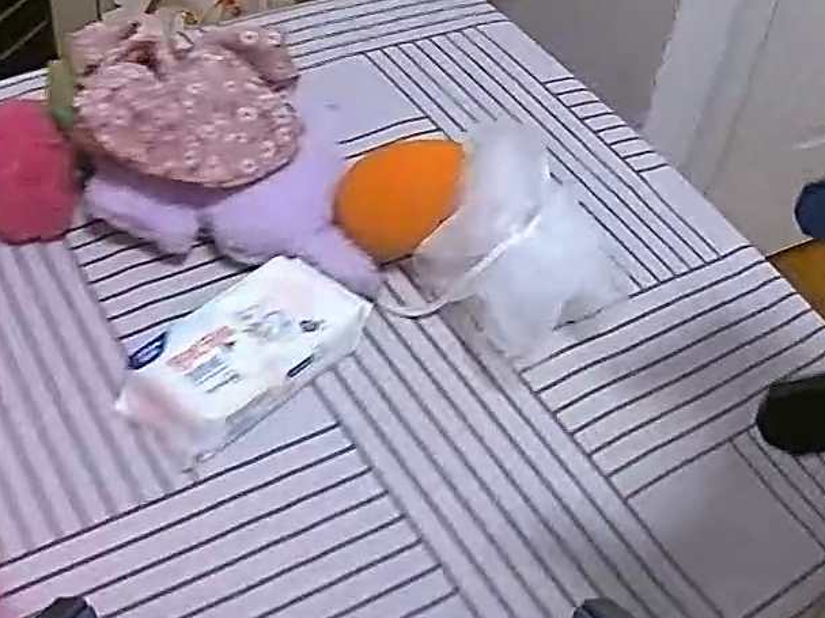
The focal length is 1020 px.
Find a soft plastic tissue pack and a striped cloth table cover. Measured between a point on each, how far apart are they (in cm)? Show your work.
Soft plastic tissue pack: at (246, 359), depth ≈ 34.6 cm
Striped cloth table cover: at (450, 522), depth ≈ 33.5 cm
Offset across the image ≈ 8.8 cm
Depth offset = 34.6 − 33.5 = 1.1 cm
Total distance = √(offset across the image² + depth offset²) = √(8.8² + 1.1²) = 8.9 cm
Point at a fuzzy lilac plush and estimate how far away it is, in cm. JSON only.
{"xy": [260, 223], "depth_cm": 38.2}
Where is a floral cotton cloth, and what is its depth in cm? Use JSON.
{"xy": [178, 114], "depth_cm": 35.8}
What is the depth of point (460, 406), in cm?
36.5
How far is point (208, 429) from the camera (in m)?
0.34
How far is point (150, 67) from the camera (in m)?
0.38
